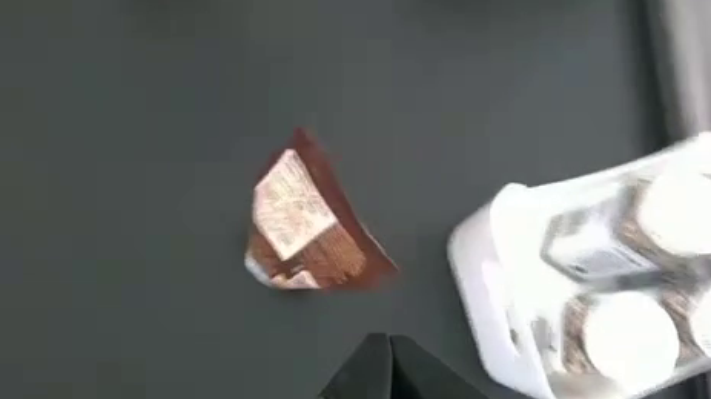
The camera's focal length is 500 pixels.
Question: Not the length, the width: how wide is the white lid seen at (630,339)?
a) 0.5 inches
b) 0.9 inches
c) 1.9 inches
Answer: c

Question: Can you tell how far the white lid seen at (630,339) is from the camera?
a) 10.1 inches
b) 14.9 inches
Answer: a

